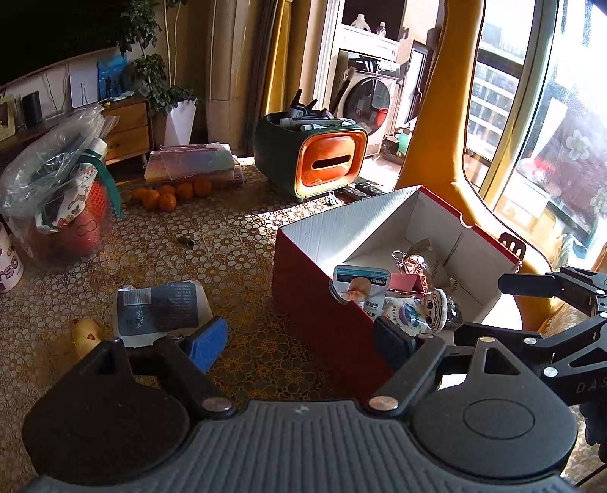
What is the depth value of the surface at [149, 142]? Around 1.446 meters.
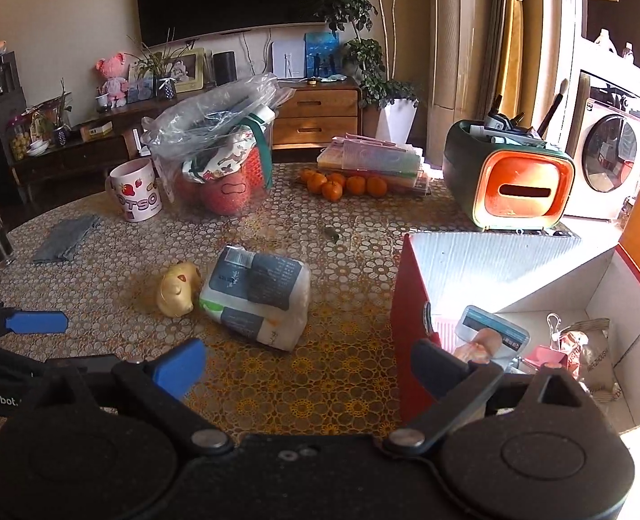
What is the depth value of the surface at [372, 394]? Around 0.289 meters.
